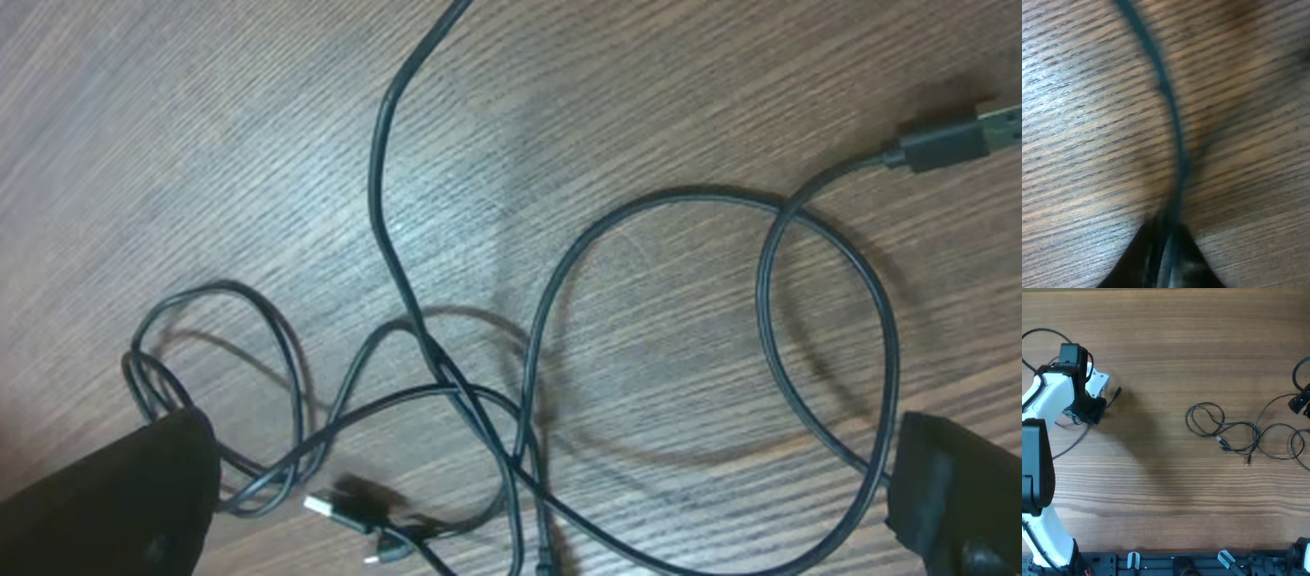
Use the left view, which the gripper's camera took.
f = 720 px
Tell me whether the jaws would still fall short of the USB plug at pixel x=970, y=137 once pushed 20 cm along their axis.
[a] Yes [b] No
[b]
how much to move the arm left or right and up or down so it lines up with the USB plug at pixel x=970, y=137
[a] left: 9.4 cm, then up: 1.2 cm [b] right: 9.4 cm, then up: 1.2 cm
[b]
